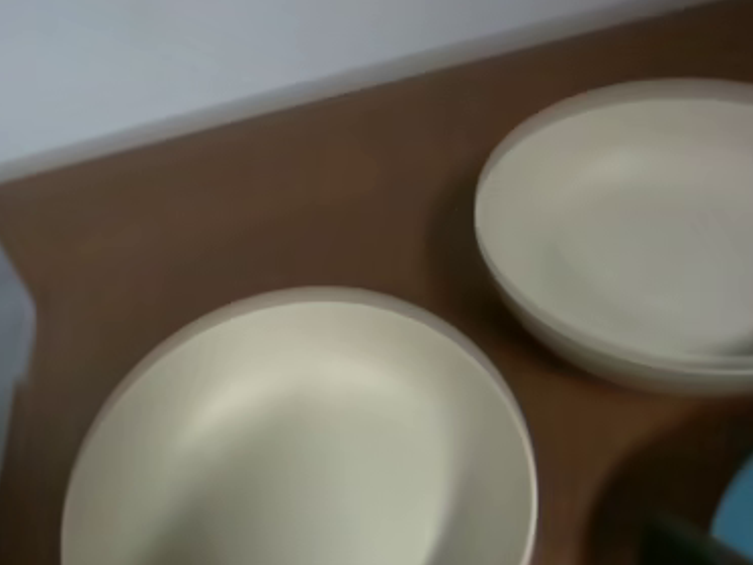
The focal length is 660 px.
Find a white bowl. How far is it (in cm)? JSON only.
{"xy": [302, 497], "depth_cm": 31.7}
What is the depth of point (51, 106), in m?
0.56
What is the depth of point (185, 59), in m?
0.54
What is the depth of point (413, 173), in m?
0.46
